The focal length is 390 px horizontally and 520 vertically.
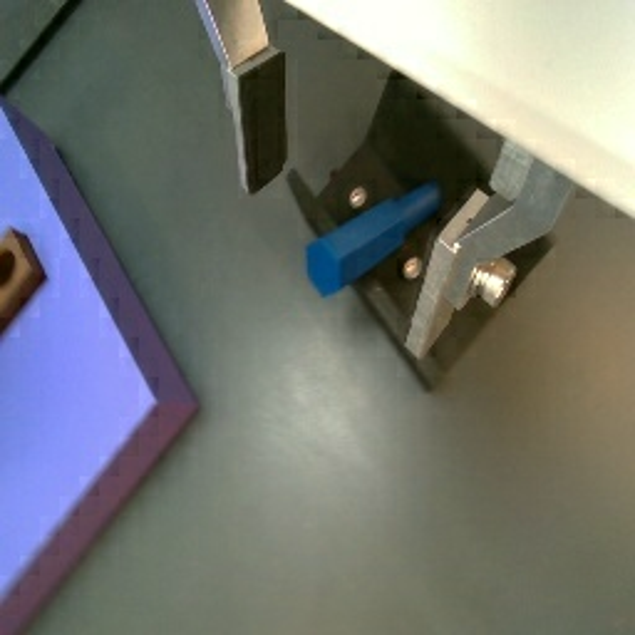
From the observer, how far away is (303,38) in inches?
11.59

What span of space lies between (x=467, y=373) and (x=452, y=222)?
14.7cm

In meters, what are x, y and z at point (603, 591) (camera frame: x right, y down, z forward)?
(0.155, 0.108, 0.204)

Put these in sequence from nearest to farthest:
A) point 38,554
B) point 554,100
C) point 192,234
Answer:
point 554,100 < point 38,554 < point 192,234

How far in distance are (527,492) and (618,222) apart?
132mm

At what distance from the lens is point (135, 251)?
29.8 centimetres

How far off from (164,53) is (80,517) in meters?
0.272

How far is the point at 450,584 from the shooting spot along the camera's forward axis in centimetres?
21.9

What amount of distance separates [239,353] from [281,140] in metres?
0.130

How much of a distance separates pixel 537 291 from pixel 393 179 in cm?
10.2

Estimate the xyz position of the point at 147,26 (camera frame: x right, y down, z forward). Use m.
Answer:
(-0.139, -0.189, 0.329)

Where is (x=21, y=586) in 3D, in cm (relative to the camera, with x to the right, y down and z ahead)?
(-17.2, 11.9, 22.9)

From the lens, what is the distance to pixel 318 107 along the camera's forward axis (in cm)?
28.3

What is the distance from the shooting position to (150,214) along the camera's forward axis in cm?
30.0

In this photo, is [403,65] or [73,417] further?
[73,417]

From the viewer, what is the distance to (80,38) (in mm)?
344

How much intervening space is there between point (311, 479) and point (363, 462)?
3.4 centimetres

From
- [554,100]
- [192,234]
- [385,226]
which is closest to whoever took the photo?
[554,100]

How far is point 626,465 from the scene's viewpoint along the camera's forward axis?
0.210 meters

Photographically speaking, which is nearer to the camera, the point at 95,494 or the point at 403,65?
the point at 403,65

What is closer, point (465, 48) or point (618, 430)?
point (465, 48)

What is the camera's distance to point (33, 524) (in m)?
0.221

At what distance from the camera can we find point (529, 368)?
22.7 cm
